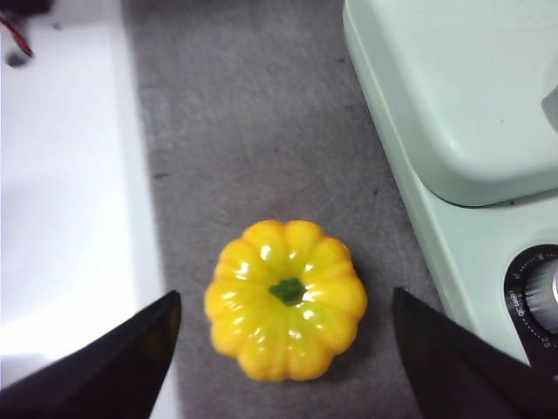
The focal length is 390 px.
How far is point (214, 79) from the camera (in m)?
0.293
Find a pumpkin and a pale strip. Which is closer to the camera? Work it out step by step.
Pumpkin: at (285, 298), depth ≈ 18.2 cm
Pale strip: at (71, 219), depth ≈ 25.2 cm
Compare the depths: 18.2 < 25.2
Answer: pumpkin
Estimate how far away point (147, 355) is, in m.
0.098
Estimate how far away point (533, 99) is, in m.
0.176
